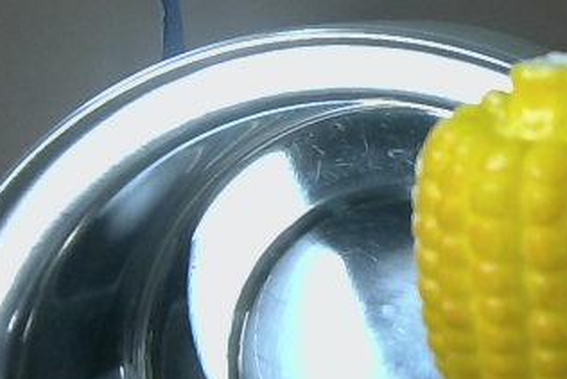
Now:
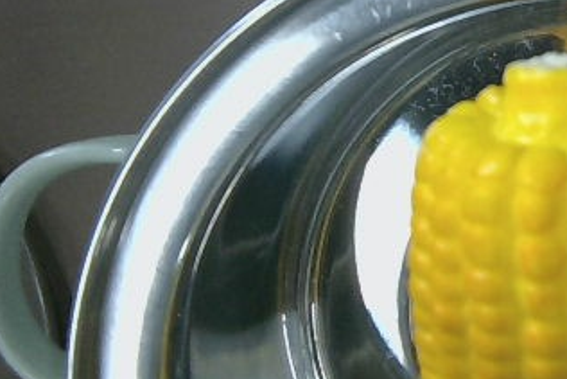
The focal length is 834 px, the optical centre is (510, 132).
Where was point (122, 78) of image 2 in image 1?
out of view
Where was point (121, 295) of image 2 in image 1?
out of view
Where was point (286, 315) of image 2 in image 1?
[119, 373]
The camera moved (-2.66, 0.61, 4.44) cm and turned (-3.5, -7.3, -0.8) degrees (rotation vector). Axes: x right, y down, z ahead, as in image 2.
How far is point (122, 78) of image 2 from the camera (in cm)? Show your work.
In image 1: out of view, so can't triangulate
Estimated depth ~ 32.4 cm
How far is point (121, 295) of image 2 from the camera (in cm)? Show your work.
In image 1: out of view, so can't triangulate
Estimated depth ~ 18.8 cm
